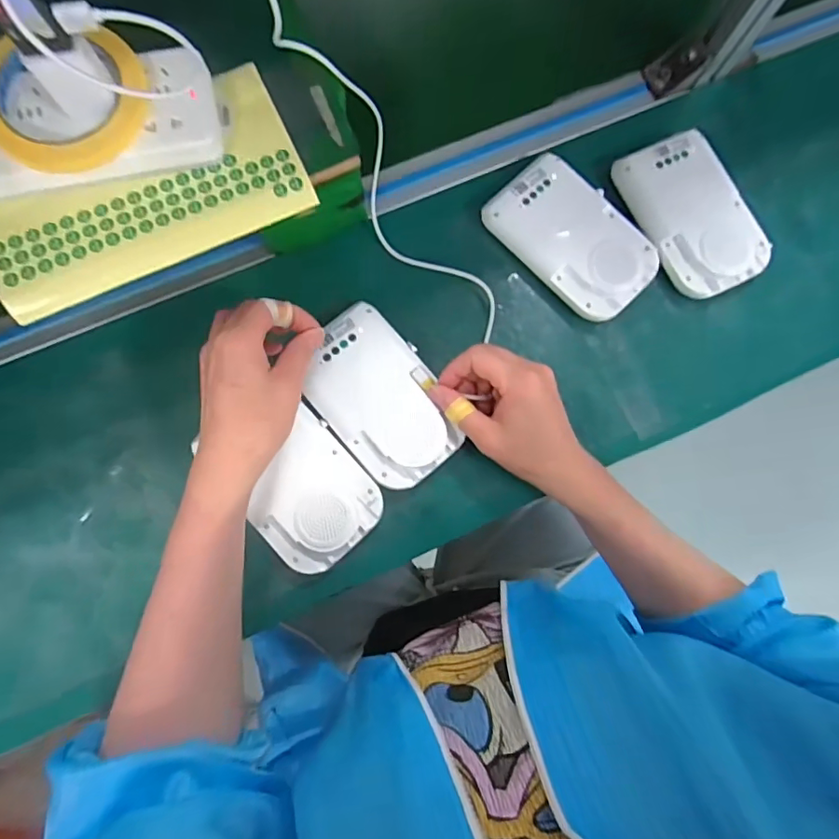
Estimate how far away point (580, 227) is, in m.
0.469
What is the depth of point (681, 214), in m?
0.476
